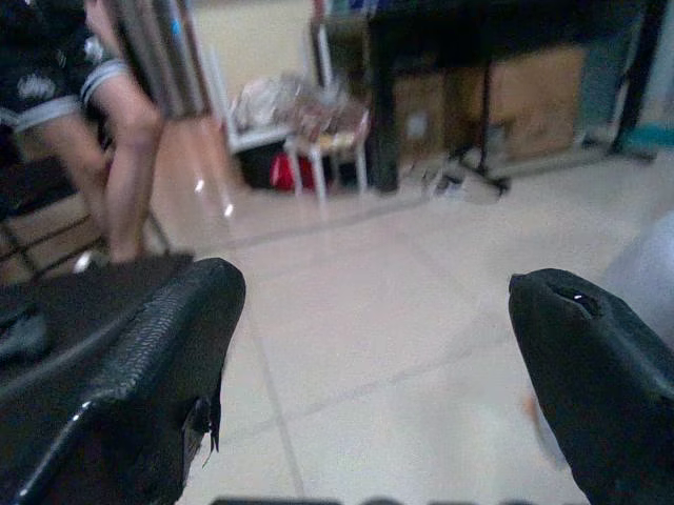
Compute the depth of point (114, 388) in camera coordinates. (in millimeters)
58 mm.
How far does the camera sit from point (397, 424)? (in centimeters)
87.0 cm.
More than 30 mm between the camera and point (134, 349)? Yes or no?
Yes.
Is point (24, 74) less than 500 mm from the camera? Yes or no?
No.
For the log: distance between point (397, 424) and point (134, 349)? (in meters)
0.887 m.
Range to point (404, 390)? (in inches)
36.8 in.
